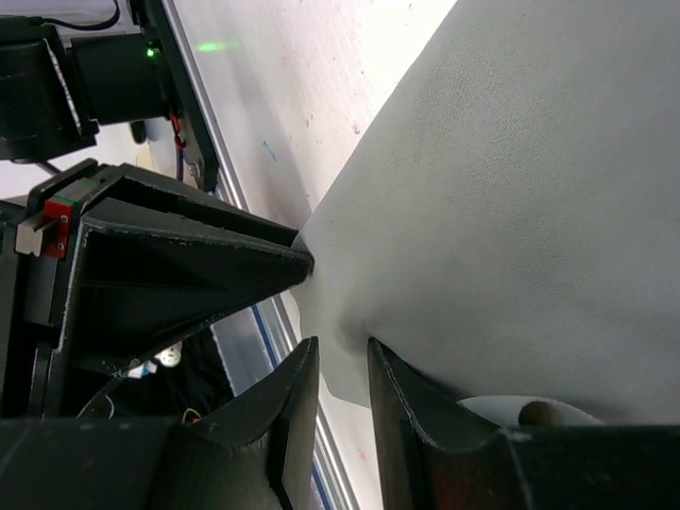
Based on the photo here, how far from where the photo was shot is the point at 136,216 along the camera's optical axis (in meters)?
0.14

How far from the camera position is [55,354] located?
5.68 inches

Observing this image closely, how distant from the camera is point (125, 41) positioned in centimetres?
29.8

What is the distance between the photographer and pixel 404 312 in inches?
4.94

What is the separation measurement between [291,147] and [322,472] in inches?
9.10

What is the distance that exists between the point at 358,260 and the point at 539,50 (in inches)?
3.31

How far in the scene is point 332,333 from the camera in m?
0.18

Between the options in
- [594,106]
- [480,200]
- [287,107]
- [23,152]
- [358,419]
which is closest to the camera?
[594,106]

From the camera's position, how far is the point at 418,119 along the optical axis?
9.6 cm

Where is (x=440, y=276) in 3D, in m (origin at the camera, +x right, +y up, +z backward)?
(0.023, -0.004, -0.105)

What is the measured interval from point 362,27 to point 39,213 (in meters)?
0.11

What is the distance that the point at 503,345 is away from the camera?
0.10 metres

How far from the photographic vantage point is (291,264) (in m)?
0.17

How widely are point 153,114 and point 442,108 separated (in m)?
0.31

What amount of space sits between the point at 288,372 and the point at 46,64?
0.936 ft

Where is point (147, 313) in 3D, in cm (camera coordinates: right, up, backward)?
(-7.6, -2.0, -15.7)

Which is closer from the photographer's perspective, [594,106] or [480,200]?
[594,106]

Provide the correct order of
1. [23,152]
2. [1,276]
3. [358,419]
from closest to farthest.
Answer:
[1,276], [358,419], [23,152]

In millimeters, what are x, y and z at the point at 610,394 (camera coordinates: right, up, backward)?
(46, -24, -73)

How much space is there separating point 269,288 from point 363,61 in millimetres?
94

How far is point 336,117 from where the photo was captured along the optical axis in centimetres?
13.2

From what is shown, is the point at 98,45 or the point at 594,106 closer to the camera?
the point at 594,106
